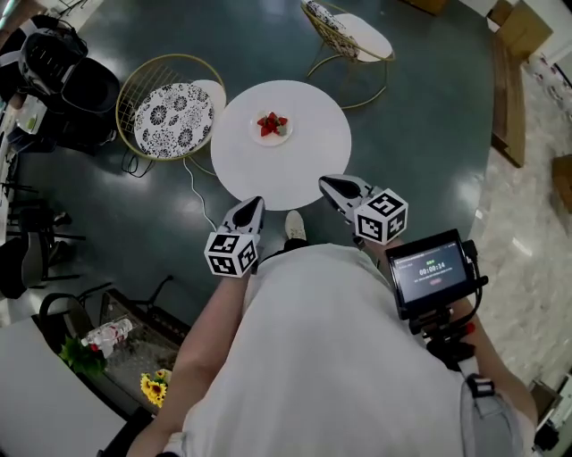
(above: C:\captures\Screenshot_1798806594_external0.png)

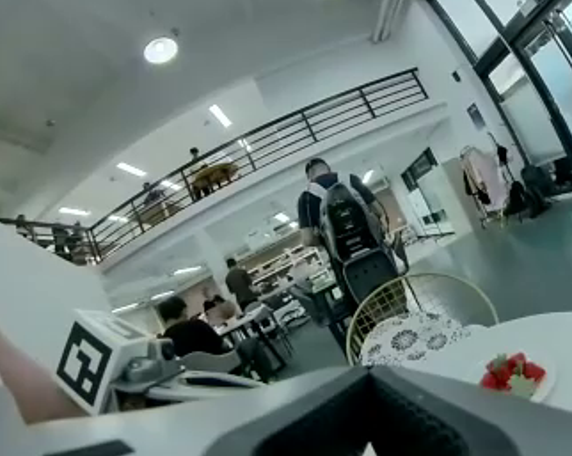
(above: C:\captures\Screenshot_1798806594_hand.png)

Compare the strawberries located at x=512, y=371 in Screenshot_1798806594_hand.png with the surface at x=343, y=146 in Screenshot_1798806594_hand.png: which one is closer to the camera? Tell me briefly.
The strawberries located at x=512, y=371 in Screenshot_1798806594_hand.png is the nearer one.
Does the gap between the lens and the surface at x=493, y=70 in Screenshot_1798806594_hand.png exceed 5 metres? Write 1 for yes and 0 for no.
0
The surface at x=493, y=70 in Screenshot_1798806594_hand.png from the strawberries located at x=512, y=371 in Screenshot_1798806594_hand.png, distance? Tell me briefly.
Best guess: 4.73 metres.
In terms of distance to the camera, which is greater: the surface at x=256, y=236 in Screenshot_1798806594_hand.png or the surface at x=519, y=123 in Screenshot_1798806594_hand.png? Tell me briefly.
The surface at x=256, y=236 in Screenshot_1798806594_hand.png.
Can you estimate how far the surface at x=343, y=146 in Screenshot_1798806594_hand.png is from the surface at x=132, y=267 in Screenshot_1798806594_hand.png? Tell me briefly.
Roughly 4.62 metres.
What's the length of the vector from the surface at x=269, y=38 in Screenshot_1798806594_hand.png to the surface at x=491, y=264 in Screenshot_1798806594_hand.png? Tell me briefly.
Roughly 5.16 metres.
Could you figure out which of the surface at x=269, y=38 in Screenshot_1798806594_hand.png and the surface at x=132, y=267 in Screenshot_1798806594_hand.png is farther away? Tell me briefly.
The surface at x=132, y=267 in Screenshot_1798806594_hand.png sits farther back.
